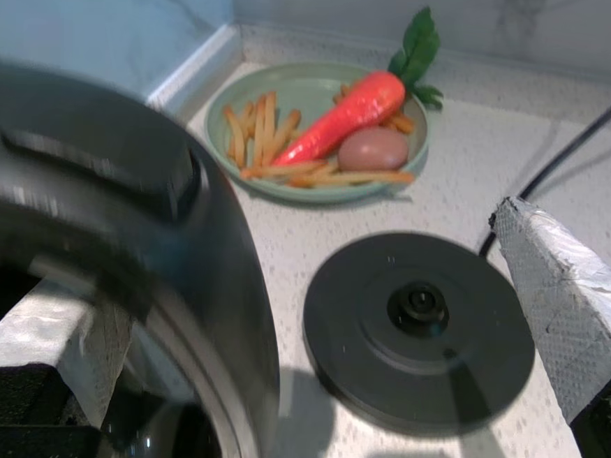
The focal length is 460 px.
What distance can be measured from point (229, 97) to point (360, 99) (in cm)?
13.2

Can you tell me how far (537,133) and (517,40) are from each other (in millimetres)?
88

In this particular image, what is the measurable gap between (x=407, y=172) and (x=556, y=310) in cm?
26.2

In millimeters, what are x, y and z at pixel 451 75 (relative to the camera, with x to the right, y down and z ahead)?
(145, -154, 459)

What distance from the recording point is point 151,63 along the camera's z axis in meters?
0.40

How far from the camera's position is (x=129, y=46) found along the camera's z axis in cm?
36.7

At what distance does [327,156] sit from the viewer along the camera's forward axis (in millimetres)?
393

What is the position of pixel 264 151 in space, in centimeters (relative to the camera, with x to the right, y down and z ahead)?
(-3.6, -6.7, 38.8)

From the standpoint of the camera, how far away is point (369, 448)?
0.24m

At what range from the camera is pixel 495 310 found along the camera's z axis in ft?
0.94

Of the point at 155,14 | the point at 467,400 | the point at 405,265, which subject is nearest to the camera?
the point at 467,400

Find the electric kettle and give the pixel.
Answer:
[47, 210]

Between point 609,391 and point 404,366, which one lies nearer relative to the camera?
point 609,391

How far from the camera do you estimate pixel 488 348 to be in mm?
268

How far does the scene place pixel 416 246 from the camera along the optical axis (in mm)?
319

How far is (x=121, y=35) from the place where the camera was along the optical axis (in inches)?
14.02

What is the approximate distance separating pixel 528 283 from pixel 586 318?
0.85 inches

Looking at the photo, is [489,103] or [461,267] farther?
[489,103]
